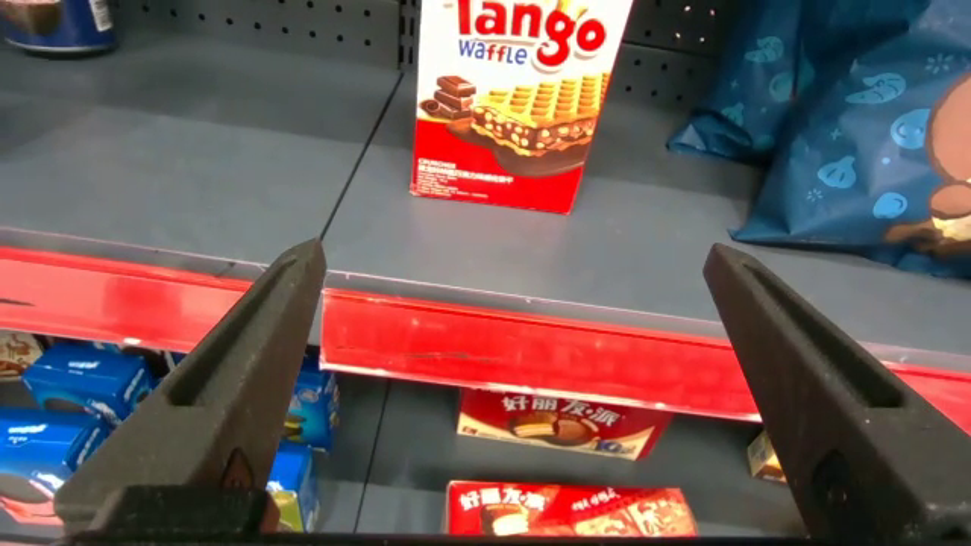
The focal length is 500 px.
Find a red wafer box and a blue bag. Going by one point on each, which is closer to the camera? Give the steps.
Red wafer box: pixel (496, 508), depth ~ 49.5 cm
Blue bag: pixel (865, 196), depth ~ 29.3 cm
Compare the depths: 29.3 < 49.5
Answer: blue bag
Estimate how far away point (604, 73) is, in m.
0.28
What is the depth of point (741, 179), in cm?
40.9
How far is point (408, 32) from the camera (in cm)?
45.9
